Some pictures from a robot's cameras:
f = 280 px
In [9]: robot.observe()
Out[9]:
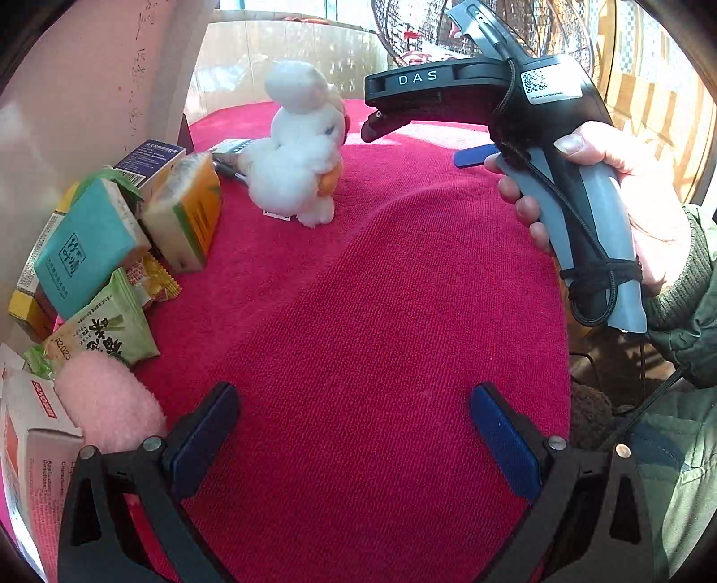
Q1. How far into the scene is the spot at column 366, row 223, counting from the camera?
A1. 17.8 cm

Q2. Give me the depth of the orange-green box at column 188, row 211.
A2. 13.3 cm

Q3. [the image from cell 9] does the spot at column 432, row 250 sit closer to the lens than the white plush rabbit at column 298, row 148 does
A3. No

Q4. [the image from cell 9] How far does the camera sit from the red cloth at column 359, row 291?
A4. 14.5 cm

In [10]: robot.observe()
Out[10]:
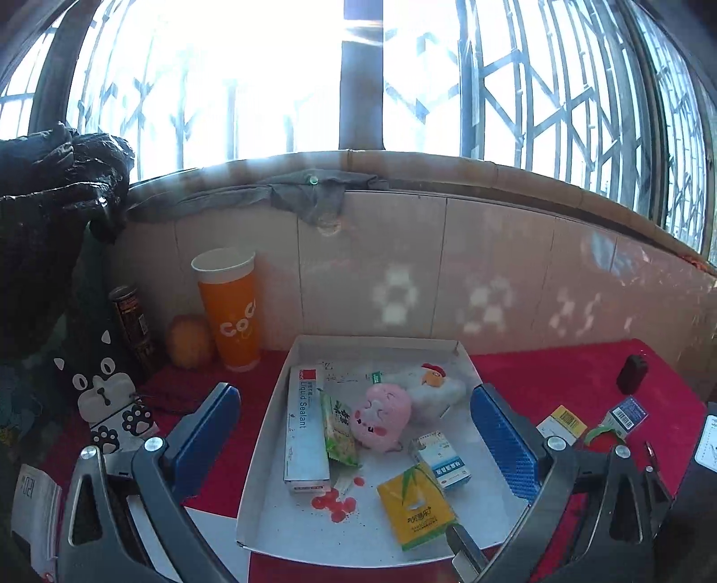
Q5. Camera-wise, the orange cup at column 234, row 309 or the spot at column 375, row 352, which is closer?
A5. The orange cup at column 234, row 309

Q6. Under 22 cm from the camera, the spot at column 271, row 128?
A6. No

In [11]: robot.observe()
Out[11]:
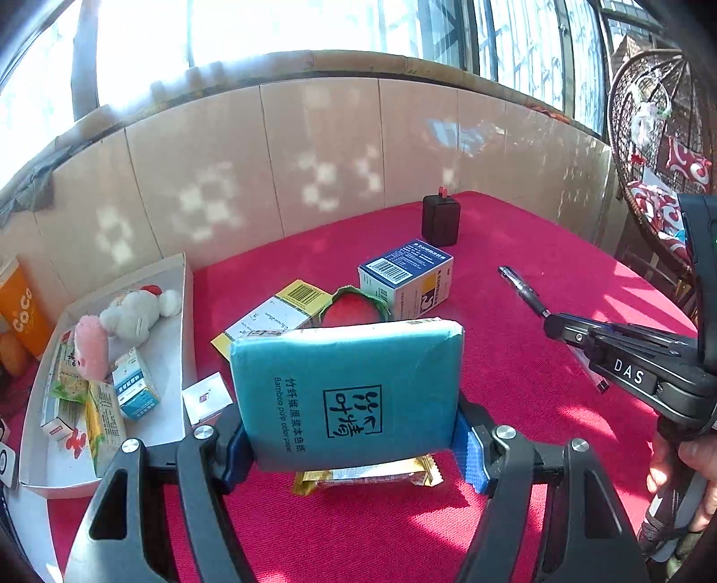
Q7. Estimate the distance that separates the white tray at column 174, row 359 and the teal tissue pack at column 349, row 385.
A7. 24.4 cm

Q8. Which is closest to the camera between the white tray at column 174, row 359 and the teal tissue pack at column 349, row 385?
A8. The teal tissue pack

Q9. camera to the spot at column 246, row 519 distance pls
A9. 13.0 cm

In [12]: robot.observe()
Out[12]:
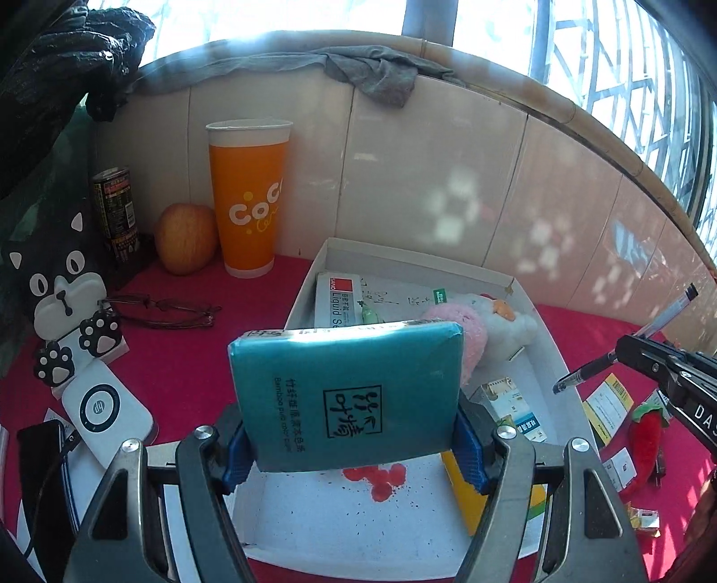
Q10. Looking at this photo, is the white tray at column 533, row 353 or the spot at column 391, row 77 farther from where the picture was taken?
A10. The white tray at column 533, row 353

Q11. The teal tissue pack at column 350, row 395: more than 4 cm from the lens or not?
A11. Yes

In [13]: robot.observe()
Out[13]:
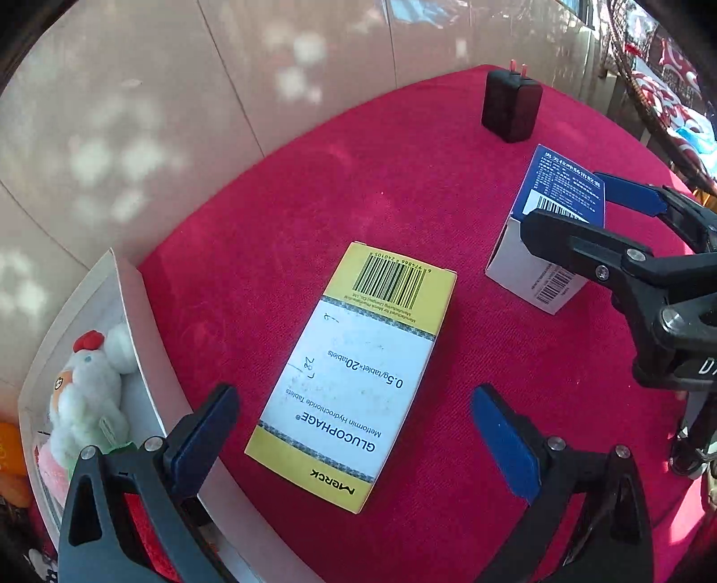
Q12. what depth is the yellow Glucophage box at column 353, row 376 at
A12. 11.0 cm

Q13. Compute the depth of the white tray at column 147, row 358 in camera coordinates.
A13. 11.7 cm

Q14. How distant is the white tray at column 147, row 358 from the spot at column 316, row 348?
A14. 9.7 cm

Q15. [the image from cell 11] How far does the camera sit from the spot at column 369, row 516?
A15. 13.4 cm

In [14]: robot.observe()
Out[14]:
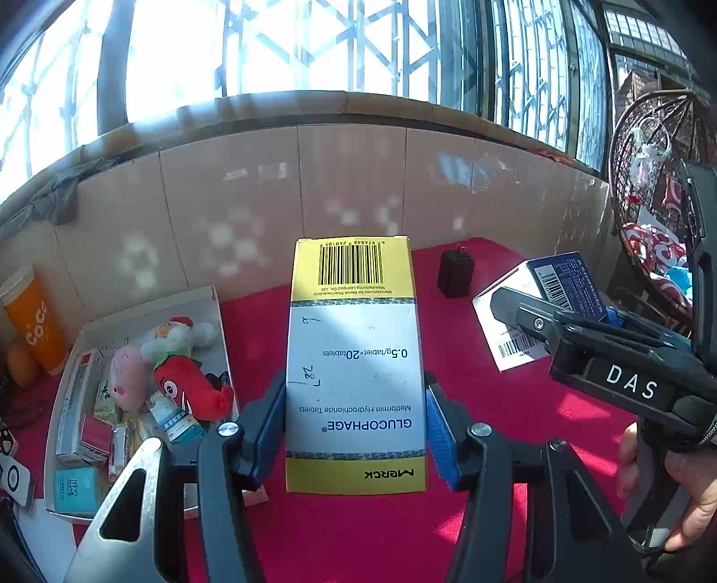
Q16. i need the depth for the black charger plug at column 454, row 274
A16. 38.7 cm

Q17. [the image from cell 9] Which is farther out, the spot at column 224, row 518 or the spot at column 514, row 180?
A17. The spot at column 514, row 180

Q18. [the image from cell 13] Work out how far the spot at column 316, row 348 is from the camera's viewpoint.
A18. 11.8 cm

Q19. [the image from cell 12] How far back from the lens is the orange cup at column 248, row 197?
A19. 23.1 cm

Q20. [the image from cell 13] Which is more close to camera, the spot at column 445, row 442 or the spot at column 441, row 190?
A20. The spot at column 445, row 442

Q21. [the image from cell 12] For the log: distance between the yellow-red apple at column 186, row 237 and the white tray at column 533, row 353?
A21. 39.8 cm

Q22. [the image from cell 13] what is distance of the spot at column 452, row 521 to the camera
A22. 9.4 cm

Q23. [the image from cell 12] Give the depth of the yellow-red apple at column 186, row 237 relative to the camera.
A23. 25.0 cm

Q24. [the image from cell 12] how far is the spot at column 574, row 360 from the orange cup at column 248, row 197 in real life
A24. 42.5 cm

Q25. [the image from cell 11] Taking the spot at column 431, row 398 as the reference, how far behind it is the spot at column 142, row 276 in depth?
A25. 23.6 cm

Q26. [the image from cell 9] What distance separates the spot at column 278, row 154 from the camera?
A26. 13.8 cm

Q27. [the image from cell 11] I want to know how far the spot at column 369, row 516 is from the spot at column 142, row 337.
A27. 28.1 cm

